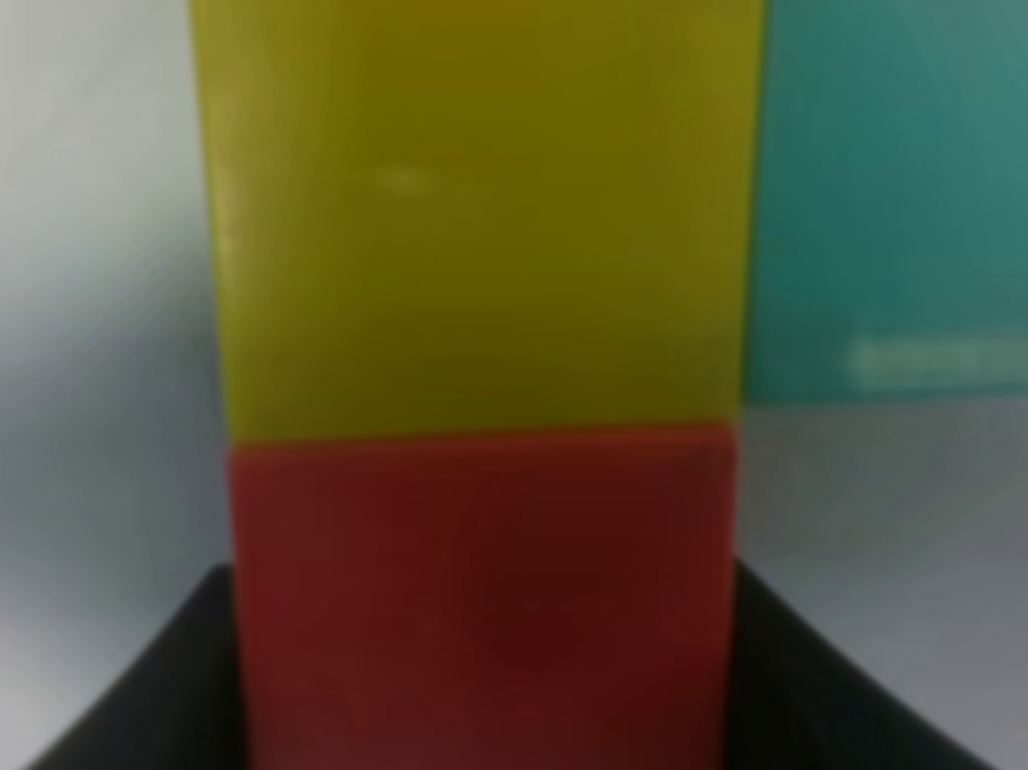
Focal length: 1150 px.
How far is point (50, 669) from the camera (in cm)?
11.1
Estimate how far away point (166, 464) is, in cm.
12.5
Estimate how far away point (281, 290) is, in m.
0.09
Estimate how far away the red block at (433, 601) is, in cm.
9.8
